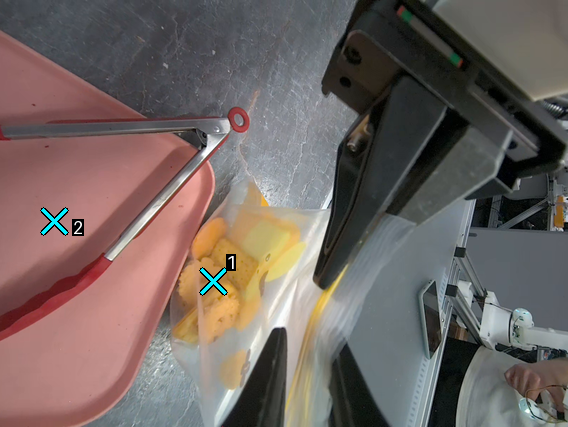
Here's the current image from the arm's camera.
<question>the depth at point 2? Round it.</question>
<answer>Along the camera's viewing axis, point 2 is 17 cm out.</answer>
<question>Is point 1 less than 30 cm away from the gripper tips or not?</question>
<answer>yes</answer>
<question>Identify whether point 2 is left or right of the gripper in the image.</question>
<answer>The lateral correction needed for point 2 is to the left.</answer>
